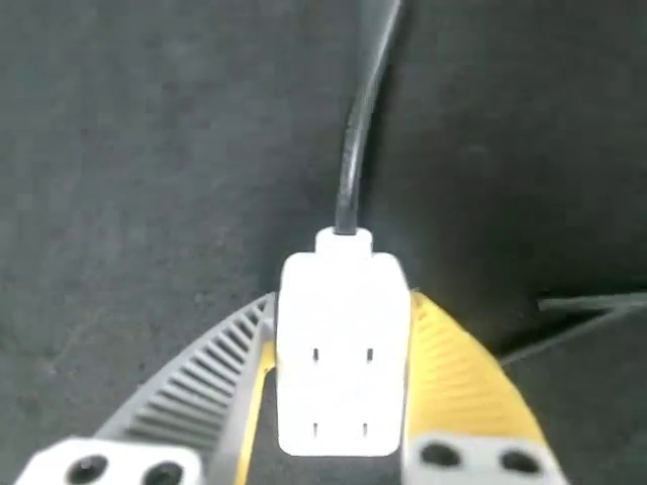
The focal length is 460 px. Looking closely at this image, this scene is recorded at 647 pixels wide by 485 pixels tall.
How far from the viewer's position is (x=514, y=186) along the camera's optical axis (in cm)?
9.7

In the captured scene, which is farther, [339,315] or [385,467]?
[385,467]

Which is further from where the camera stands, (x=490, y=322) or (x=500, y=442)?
(x=490, y=322)

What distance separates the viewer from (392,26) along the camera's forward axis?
0.083 metres

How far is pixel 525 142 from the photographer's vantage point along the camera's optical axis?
0.093m

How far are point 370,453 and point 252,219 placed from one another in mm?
59

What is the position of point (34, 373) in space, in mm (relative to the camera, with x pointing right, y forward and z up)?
(-70, 116, -34)

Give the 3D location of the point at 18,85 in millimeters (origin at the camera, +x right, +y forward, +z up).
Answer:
(-55, 87, 29)

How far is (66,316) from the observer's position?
10.9cm

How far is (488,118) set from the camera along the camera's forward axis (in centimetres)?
9.1

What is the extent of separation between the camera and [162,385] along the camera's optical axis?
90 mm

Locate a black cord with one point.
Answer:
[354, 151]

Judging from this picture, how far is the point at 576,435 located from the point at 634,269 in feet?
0.176

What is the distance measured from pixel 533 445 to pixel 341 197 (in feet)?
0.179

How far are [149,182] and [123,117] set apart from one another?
13 mm

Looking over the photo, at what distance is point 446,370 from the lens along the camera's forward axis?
8.8cm

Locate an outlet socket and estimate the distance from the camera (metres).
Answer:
(344, 344), 0.093 metres

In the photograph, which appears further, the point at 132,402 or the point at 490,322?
the point at 490,322

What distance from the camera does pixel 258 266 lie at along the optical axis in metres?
0.104
